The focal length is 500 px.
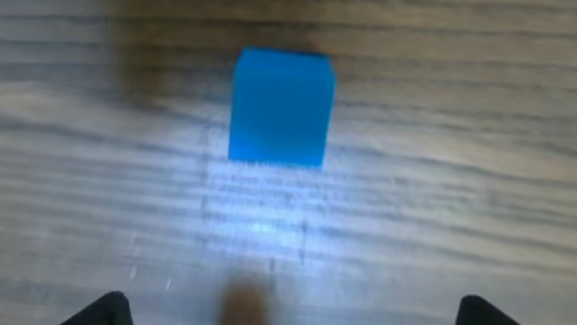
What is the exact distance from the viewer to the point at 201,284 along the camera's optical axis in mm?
181

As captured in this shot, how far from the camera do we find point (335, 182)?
168 millimetres

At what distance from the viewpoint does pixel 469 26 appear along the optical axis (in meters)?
0.155

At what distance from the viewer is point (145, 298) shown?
0.598 feet

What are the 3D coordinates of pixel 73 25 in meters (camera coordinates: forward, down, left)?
(0.150, -0.041, 0.064)

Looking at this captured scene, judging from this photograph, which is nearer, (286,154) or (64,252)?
(286,154)

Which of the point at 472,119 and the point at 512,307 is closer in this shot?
the point at 472,119

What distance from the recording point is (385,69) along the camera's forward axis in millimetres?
158

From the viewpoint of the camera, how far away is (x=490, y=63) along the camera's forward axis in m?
0.157

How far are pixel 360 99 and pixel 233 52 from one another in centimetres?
4.3

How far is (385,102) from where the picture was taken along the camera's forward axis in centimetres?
16.1

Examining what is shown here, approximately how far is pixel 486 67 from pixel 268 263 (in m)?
0.098

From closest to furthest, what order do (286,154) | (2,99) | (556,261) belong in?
(286,154), (2,99), (556,261)

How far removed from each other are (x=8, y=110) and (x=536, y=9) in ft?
0.553

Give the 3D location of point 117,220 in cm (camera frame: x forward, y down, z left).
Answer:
(17.2, 2.0, 5.8)

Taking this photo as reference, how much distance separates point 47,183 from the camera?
166mm

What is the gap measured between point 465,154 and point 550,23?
48 mm

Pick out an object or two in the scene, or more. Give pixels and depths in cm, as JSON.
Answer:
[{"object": "blue cube", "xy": [280, 106], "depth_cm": 13.2}]
